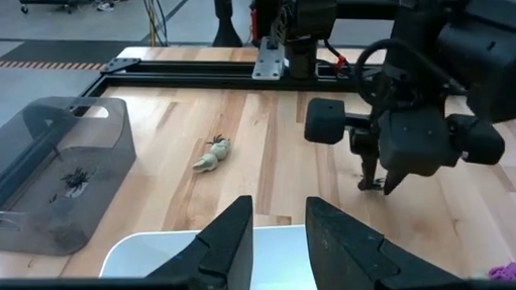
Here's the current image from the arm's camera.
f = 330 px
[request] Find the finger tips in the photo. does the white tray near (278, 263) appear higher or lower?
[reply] Lower.
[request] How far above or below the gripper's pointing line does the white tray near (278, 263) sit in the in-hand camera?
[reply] Down: 0.135 m.
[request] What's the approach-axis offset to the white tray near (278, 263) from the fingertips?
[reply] About 0.142 m.
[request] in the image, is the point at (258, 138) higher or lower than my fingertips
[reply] Higher.
